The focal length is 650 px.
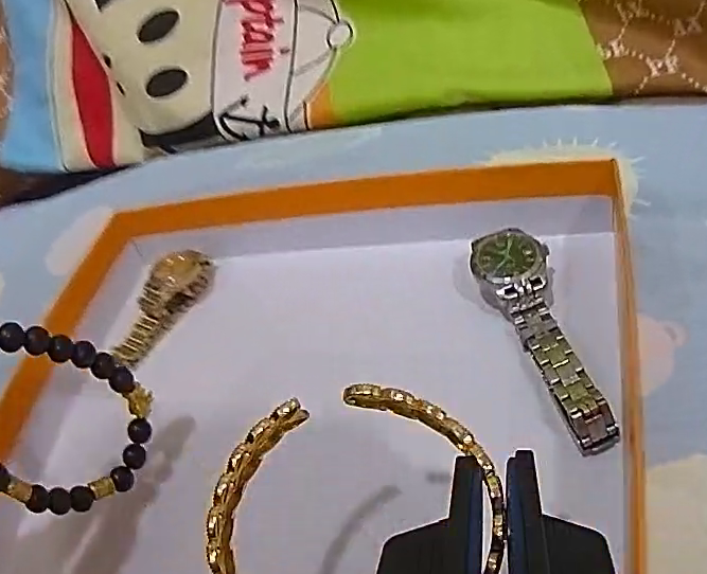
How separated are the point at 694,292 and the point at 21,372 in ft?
0.765

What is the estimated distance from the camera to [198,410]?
0.711 feet

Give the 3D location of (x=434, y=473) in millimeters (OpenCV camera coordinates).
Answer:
(21, 50, 171)

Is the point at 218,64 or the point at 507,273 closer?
the point at 507,273

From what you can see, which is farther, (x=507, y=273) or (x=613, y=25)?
(x=613, y=25)

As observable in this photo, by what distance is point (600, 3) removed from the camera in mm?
313

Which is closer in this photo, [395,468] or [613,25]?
[395,468]

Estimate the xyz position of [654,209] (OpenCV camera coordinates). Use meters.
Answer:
(0.106, -0.029, 0.215)

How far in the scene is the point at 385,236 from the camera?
240mm

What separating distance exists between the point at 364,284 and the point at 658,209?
109 mm

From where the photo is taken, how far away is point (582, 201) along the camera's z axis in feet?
0.678

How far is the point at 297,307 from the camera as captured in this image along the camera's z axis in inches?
9.28

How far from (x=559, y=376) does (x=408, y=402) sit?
2.42 inches

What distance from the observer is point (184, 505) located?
19.2cm

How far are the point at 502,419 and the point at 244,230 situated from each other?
0.131 metres

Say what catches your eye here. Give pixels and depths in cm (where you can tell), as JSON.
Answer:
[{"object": "green dial", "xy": [508, 257], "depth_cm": 20.2}, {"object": "open gold chain-link bangle", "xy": [222, 525]}, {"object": "white floor", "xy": [386, 310], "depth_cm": 22.0}]

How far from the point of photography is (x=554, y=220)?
0.700 feet

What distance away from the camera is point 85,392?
0.793 ft
